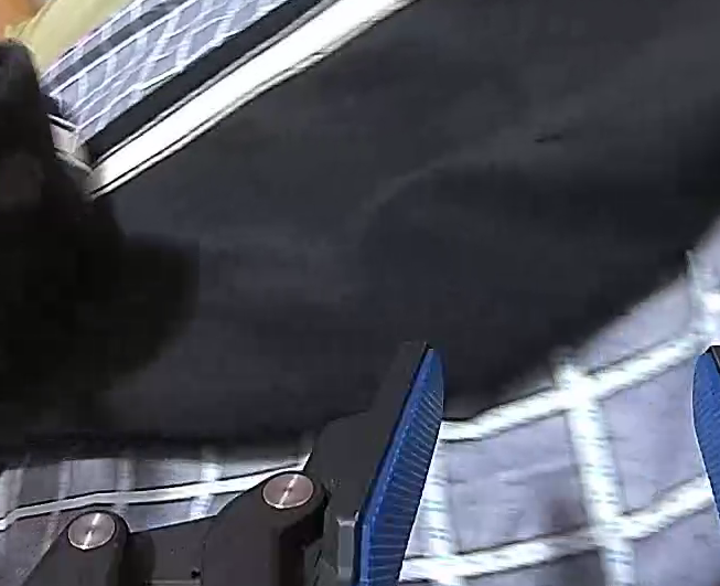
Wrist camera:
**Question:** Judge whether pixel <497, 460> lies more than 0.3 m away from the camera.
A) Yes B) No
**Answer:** B)

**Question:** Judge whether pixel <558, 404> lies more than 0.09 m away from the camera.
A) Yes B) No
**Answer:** A)

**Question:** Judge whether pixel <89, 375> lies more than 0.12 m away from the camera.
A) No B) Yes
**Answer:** B)

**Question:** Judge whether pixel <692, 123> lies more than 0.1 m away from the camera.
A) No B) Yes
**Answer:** B)

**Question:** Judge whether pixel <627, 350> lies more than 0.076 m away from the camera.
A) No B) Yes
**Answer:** B)

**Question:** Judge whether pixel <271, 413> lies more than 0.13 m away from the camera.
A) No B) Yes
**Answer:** B)

